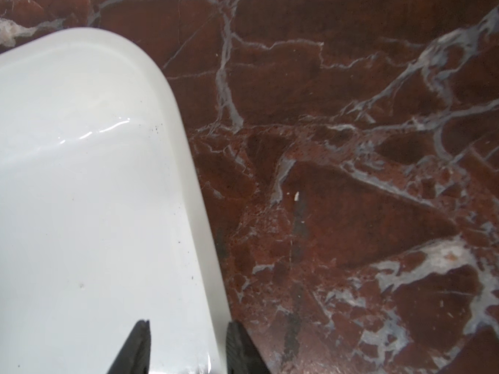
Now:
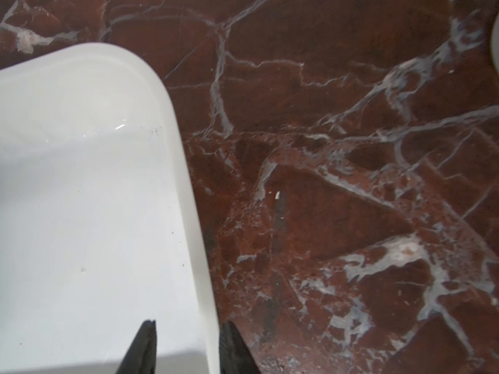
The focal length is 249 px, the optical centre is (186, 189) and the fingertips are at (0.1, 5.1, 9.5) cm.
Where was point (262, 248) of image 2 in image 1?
[280, 257]
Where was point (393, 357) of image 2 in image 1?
out of view
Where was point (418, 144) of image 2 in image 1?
[462, 131]
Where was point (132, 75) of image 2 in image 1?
[124, 65]
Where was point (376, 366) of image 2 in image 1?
out of view
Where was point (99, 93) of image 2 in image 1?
[89, 88]
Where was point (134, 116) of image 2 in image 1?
[130, 113]
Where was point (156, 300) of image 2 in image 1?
[162, 316]
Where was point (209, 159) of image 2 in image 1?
[218, 158]
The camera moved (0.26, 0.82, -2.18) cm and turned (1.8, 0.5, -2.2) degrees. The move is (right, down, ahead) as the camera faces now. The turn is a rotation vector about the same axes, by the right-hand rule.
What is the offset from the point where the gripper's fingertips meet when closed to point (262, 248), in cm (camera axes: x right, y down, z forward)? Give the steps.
Match in image 1: (280, 257)
Lens distortion: small
Without the rotation = (280, 257) rotated by (-1.8, -0.5, 2.2) degrees = (276, 269)
Disparity in y = 269 - 248 = 21 px
Pixels from centre = 269 - 189 = 80 px
Depth = (focal length × move down - pixels from centre × move ahead) / disparity = (249 × 0.82 - 80 × (-2.18)) / 21 = (204.18 - (-174.4)) / 21 = 378.58 / 21 = 18.0 cm
Right of the camera ≈ 5.5 cm
Down from the camera ≈ 4.0 cm
From the fingertips = (right, down, depth) - fingertips = (5.5, 4.0, 18.0) - (0.1, 5.1, 9.5) = (5.4, -1.1, 8.5) cm
Would the fingertips close on that exact spot? no
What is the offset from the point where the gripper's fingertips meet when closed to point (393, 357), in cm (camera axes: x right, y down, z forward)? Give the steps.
Match in image 1: out of view, so can't triangulate
Estimated depth ≈ 16.5 cm
Right of the camera ≈ 13.8 cm
Down from the camera ≈ 10.4 cm
From the fingertips = (right, down, depth) - fingertips = (13.8, 10.4, 16.5) - (0.1, 5.1, 9.5) = (13.7, 5.3, 7.0) cm
Would the fingertips close on that exact spot? no
